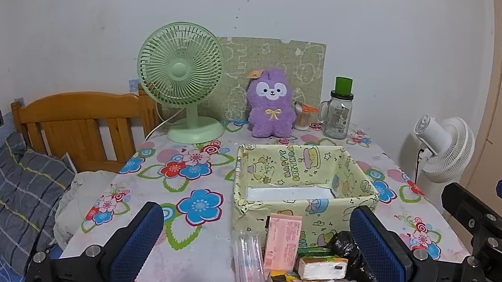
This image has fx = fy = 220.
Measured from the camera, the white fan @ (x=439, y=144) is 652 millimeters away.
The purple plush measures 130 millimeters across.
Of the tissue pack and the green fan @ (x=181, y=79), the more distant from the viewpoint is the green fan.
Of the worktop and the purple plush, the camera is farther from the purple plush.
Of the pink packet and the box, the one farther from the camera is the box.
